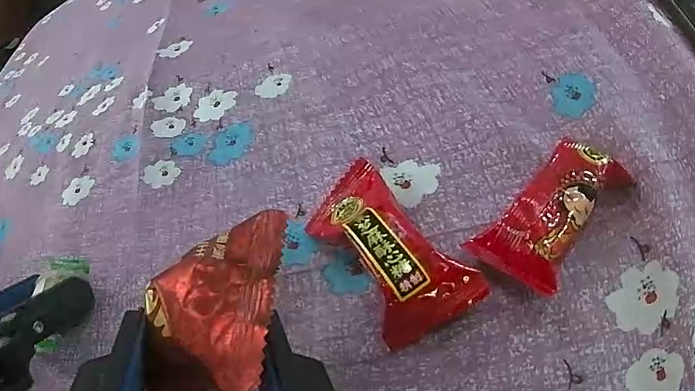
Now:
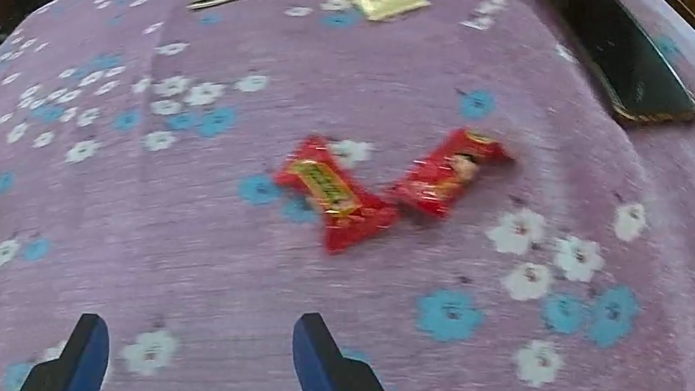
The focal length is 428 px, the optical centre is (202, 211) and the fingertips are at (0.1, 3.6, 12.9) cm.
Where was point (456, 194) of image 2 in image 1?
[567, 246]
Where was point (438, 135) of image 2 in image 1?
[530, 148]
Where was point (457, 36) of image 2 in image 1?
out of view
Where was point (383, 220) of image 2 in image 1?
[469, 295]
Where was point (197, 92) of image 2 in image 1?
[206, 103]
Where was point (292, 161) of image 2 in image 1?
[333, 198]
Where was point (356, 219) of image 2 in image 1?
[432, 297]
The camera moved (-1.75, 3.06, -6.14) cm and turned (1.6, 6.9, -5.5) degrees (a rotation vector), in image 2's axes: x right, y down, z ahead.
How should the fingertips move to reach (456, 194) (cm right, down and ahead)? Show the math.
In image 1: (567, 246)
Lens distortion: too large to triangulate
Depth by eye ≈ 16.5 cm
Right of the camera ≈ 11.2 cm
Down from the camera ≈ -0.8 cm
Offset = (right, down, depth) - fingertips = (11.2, -0.8, 16.5) - (0.1, 3.6, 12.9) = (11.1, -4.4, 3.6) cm
Would the fingertips close on that exact spot? no
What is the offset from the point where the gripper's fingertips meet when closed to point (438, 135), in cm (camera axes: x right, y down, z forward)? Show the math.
In image 1: (530, 148)
Lens distortion: too large to triangulate
Depth by eye ≈ 19.6 cm
Right of the camera ≈ 12.3 cm
Down from the camera ≈ -4.0 cm
Offset = (right, down, depth) - fingertips = (12.3, -4.0, 19.6) - (0.1, 3.6, 12.9) = (12.2, -7.6, 6.7) cm
Would the fingertips close on that exact spot? no
